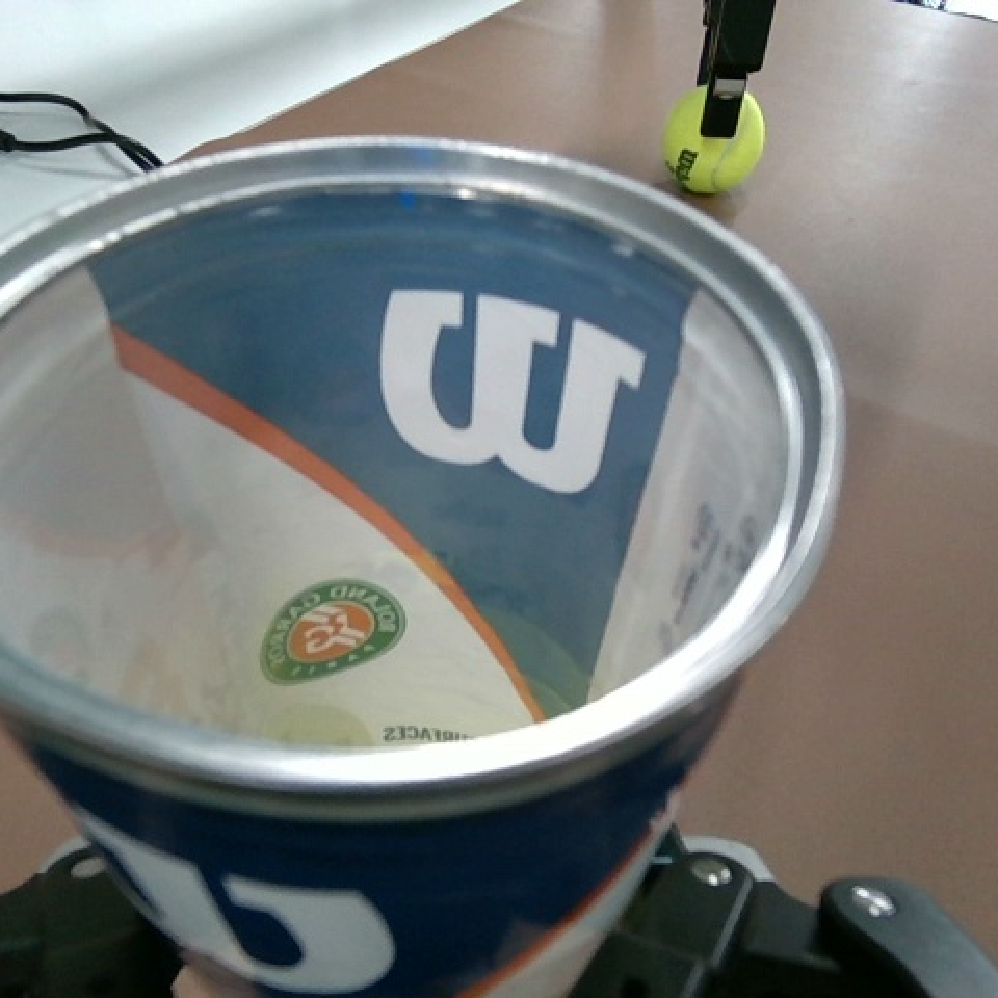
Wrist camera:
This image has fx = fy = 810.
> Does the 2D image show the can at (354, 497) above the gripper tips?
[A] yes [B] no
A
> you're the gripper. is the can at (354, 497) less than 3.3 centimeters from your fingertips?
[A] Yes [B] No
B
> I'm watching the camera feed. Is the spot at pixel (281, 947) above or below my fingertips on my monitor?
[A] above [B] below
B
